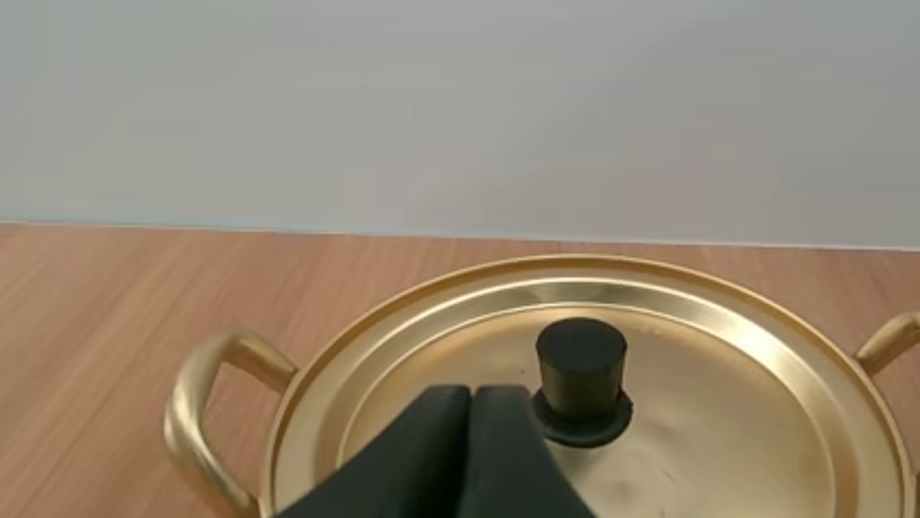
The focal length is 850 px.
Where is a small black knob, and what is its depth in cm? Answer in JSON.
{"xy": [580, 405], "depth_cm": 21.8}
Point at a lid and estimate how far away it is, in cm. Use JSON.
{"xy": [755, 479], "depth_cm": 21.7}
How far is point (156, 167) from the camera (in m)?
0.435
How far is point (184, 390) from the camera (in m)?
0.207
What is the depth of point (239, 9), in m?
0.392
